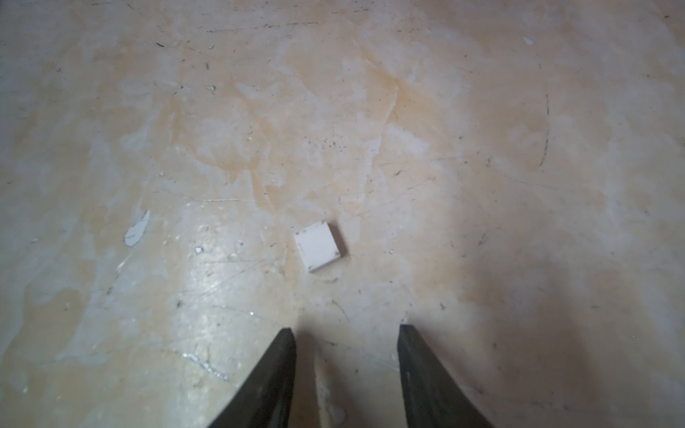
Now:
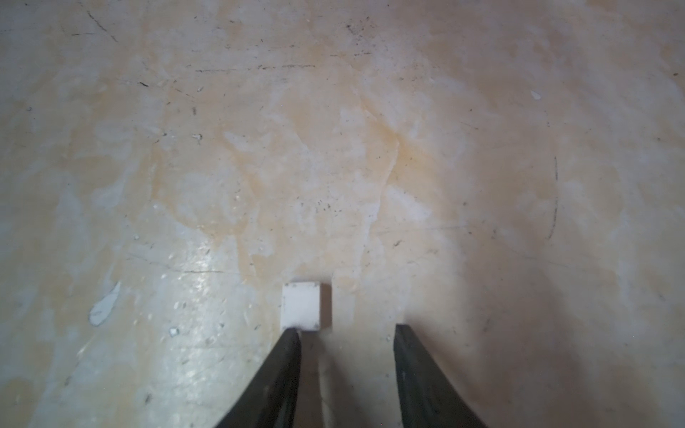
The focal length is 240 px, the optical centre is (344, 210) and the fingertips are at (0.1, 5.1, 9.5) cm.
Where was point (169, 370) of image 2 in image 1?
[196, 281]
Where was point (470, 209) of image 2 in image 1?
[466, 142]
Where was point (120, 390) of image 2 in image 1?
[155, 297]
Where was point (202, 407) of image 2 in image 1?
[227, 309]
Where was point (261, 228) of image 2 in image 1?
[273, 164]
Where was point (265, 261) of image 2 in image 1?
[278, 190]
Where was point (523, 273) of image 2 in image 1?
[515, 195]
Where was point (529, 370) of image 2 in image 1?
[521, 276]
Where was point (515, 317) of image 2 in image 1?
[508, 232]
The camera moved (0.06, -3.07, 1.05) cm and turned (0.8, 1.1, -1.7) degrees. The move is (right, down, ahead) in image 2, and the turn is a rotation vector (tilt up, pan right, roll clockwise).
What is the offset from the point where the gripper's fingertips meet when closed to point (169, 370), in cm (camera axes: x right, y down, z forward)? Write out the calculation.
Same point in image 1: (196, 281)
Lens distortion: small
Without the rotation = (196, 281) rotated by (-0.8, -1.1, 1.7) degrees = (187, 281)
Shift in y = 281 - 370 = -89 px
Pixels from centre = 281 - 210 = 71 px
Depth = (focal length · move down - pixels from centre · move ahead) / shift = (240 · (-3.07) - 71 · 1.05) / (-89) = (-736.8 - 74.55) / (-89) = -811.35 / (-89) = 9.1 cm
Right of the camera ≈ -6.7 cm
Down from the camera ≈ 5.7 cm
Offset = (right, down, depth) - fingertips = (-6.7, 5.7, 9.1) - (0.1, 5.1, 9.5) = (-6.8, 0.6, -0.4) cm
Is that point where the fingertips would close? no
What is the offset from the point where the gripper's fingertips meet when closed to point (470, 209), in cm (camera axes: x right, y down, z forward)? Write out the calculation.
Same point in image 1: (466, 142)
Lens distortion: small
Without the rotation = (466, 142) rotated by (-0.8, -1.1, 1.7) degrees = (462, 150)
Shift in y = 150 - 209 = -59 px
Pixels from centre = 150 - 210 = -60 px
Depth = (focal length · move down - pixels from centre · move ahead) / shift = (240 · (-3.07) - (-60) · 1.05) / (-59) = (-736.8 - (-63)) / (-59) = -673.8 / (-59) = 11.4 cm
Right of the camera = (x - centre x) · depth / focal length = (470 - 344) · 11.4 / 240 = 6.0 cm
Down from the camera = (y - centre y) · depth / focal length = (209 - 210) · 11.4 / 240 = 0.0 cm
Offset = (right, down, depth) - fingertips = (6.0, 0.0, 11.4) - (0.1, 5.1, 9.5) = (5.9, -5.1, 1.9) cm
Is that point where the fingertips would close? no
